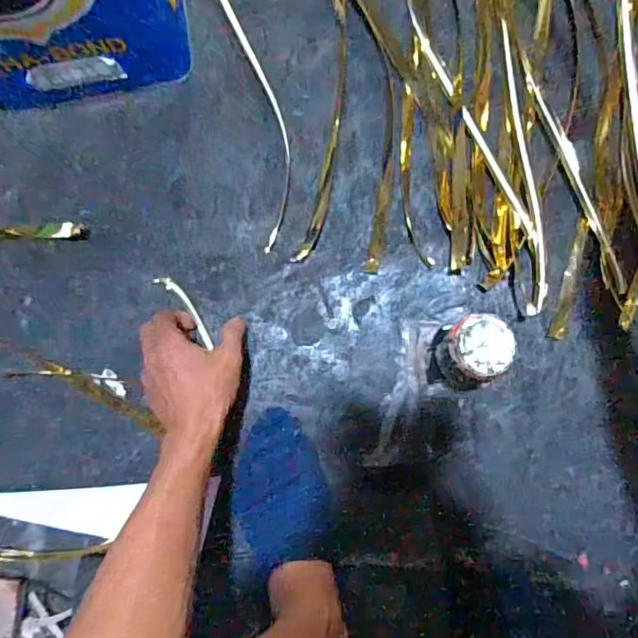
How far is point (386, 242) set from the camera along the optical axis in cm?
53.5

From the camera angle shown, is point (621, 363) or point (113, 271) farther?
point (113, 271)

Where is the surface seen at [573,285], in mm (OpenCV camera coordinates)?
(278, -36, 508)

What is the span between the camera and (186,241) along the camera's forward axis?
55.2cm

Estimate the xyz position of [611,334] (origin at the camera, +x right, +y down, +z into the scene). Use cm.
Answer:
(31.6, 1.7, 50.0)

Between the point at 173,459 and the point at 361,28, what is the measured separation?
1.640 ft

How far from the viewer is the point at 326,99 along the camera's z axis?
1.821 ft

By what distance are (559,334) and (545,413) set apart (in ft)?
0.288

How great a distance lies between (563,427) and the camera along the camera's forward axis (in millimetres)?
505

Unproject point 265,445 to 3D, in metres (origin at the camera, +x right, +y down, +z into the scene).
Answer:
(-0.055, 0.133, 0.515)

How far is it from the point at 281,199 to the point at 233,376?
21.4cm

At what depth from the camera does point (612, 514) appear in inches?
19.13

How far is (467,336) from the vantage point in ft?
1.219

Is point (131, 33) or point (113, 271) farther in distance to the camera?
point (113, 271)

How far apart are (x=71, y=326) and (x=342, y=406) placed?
1.013 feet

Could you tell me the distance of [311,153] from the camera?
0.555 m

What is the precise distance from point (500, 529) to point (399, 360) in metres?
0.210

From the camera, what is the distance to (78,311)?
1.811 ft

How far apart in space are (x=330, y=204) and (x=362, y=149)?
0.074 meters

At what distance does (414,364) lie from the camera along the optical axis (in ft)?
1.710
